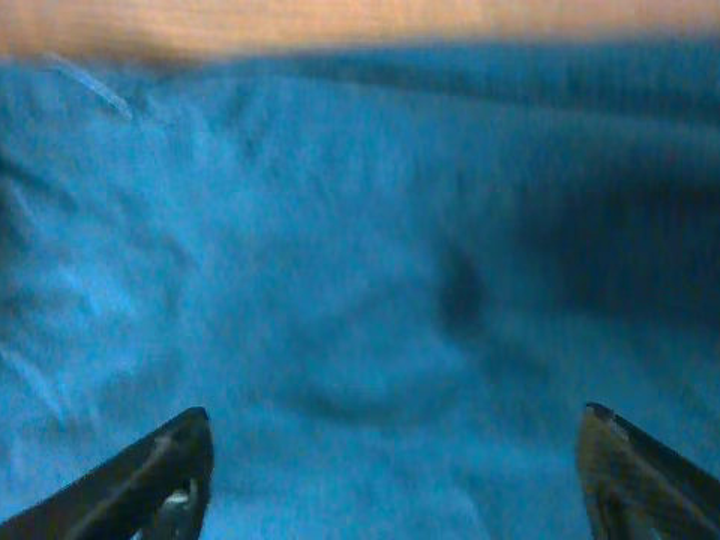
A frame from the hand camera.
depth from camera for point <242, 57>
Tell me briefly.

Relative to the camera, point <242, 57> sits at a depth of 0.221 metres.

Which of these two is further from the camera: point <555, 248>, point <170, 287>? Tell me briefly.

Of point <555, 248> and point <170, 287>, the one with the larger depth is point <170, 287>.

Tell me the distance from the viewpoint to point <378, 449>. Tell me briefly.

In camera coordinates, point <378, 449> has a depth of 0.164 metres.

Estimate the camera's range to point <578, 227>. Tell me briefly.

The z-distance from the camera to point <578, 227> is 0.148 metres.

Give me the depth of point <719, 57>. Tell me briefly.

Seen from the camera, point <719, 57> lies at a depth of 0.136 metres.

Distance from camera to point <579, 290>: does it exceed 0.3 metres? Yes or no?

No

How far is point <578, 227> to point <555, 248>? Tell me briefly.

distance from point <578, 227> to point <555, 248> is roughly 0.009 metres

